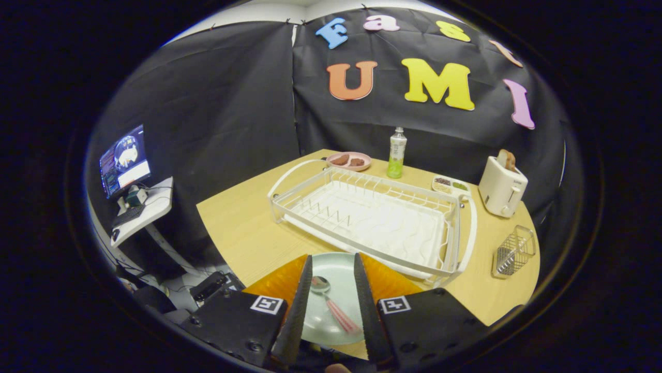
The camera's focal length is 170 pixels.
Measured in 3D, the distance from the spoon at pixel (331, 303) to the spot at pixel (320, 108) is 1.059 m.
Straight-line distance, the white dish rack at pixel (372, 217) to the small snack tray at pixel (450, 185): 0.408 m.
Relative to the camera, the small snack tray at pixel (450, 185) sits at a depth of 0.547 m.
